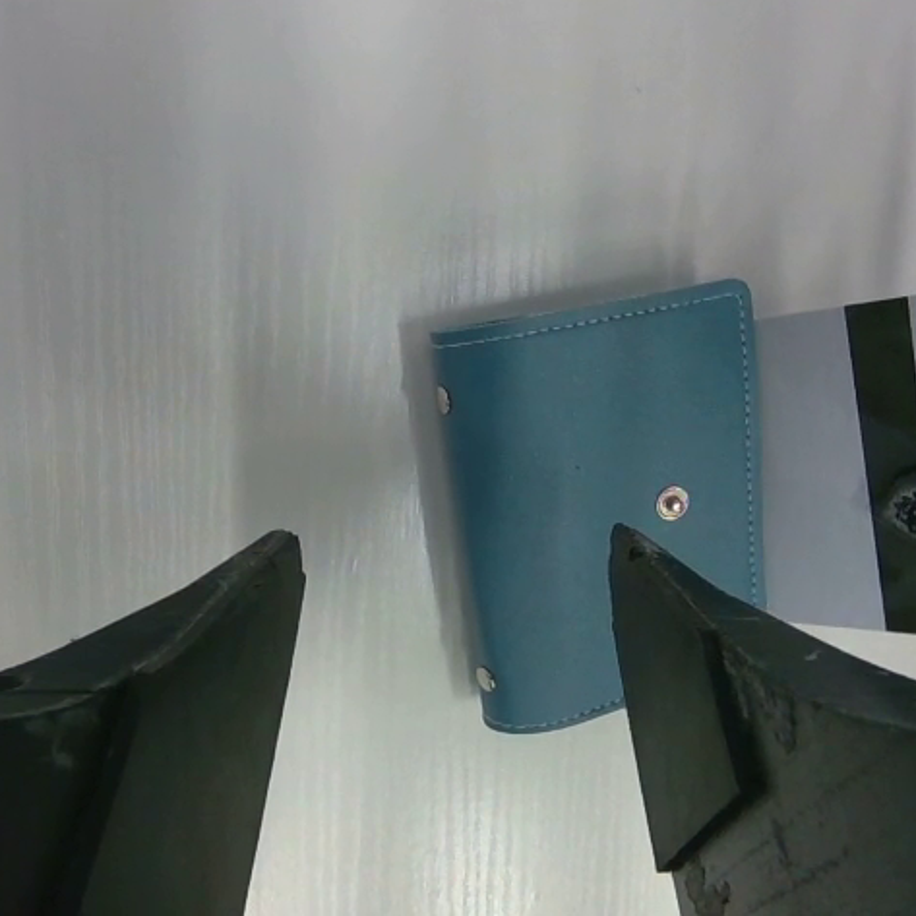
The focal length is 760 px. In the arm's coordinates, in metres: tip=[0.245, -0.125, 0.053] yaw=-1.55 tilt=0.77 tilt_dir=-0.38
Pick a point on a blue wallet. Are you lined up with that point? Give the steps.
Blue wallet: at (595, 417)
Where the gripper would land, going straight down: (395, 502)
Gap right in the image ~ 0.044 m
Gap up in the image ~ 0.021 m
Image right, in the arm's axes = (cos(yaw), sin(yaw)) = (cos(-1.55), sin(-1.55)) = (0.021, -1.000)
Image up, in the arm's axes = (-sin(yaw), cos(yaw)) = (1.000, 0.021)
Move = gap right * image right + gap up * image up = 0.044 * (0.021, -1.000) + 0.021 * (1.000, 0.021) = (0.022, -0.044) m
Goal = tip + move = (0.245, -0.125) + (0.022, -0.044) = (0.267, -0.169) m
Distance to move = sqrt(0.022**2 + (-0.044)**2) = 0.049 m
Lined up (within 0.02 m)? 0.049 >= 0.02, so no
